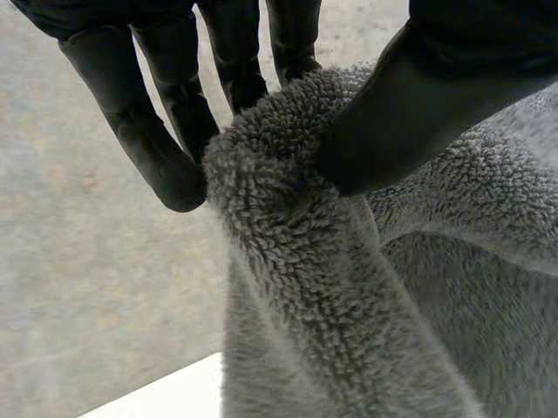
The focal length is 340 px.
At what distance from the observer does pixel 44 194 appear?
2.015 feet

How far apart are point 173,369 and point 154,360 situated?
0.042 meters

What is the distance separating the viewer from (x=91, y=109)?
0.643m

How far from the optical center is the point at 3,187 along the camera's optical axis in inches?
23.42

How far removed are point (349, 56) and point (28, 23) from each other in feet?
2.173

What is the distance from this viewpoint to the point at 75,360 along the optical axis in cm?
62.3

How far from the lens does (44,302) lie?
0.610 m

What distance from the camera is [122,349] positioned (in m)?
0.648

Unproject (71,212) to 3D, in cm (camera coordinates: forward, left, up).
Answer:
(62.8, 38.4, -0.2)

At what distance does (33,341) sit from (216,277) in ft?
1.112

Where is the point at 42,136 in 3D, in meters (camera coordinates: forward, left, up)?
(0.615, 0.431, 0.138)

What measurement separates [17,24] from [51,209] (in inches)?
13.17

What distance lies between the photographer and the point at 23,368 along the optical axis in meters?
0.596

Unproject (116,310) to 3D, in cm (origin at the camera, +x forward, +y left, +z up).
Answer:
(64.7, 31.1, -18.8)

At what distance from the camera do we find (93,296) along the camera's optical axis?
0.636m

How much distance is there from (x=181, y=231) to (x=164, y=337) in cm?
21.3

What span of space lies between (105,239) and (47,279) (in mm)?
120

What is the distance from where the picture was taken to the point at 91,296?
0.635 meters
